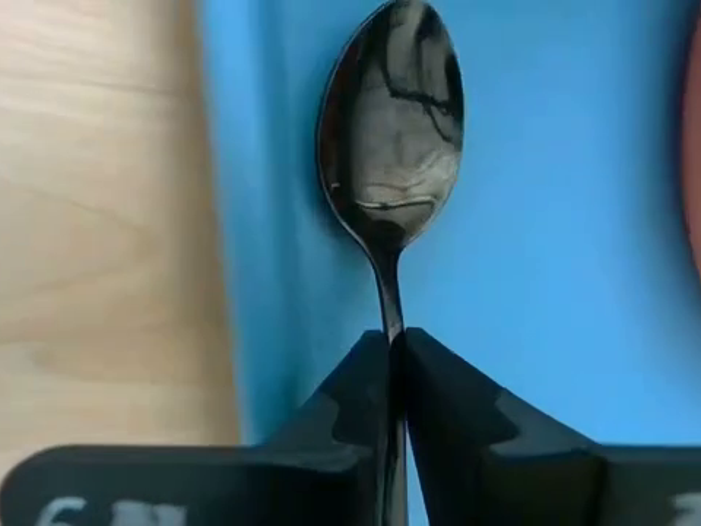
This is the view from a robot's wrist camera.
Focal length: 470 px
Operator: What distance separates the dark spoon near (x=393, y=124) from the camera?
Robot: Approximately 104 mm
Operator: What's the straight distance from the dark spoon near (x=393, y=124) over to point (x=133, y=269)?
Robot: Approximately 62 mm
Operator: Of the two, point (x=558, y=140) and point (x=203, y=50), which is closest to the camera?
Robot: Point (x=203, y=50)
Operator: Let me check the distance from point (x=209, y=380) to point (x=146, y=205).
Robot: Approximately 39 mm
Operator: How far does the camera sit from point (x=146, y=205)?
Robot: Approximately 90 mm
